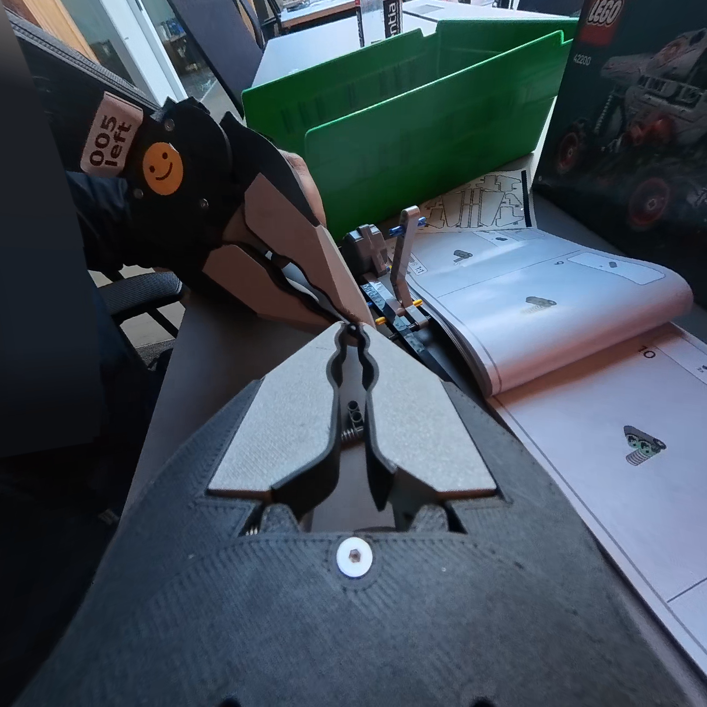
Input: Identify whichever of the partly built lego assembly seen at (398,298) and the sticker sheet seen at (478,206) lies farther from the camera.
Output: sticker sheet
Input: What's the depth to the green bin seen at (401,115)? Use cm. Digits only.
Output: 24.5
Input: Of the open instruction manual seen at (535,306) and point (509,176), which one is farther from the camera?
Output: point (509,176)
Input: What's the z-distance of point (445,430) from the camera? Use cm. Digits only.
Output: 7.8
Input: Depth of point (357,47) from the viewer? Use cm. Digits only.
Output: 92.0
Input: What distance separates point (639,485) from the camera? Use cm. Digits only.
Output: 14.0
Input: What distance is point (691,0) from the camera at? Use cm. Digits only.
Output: 15.4
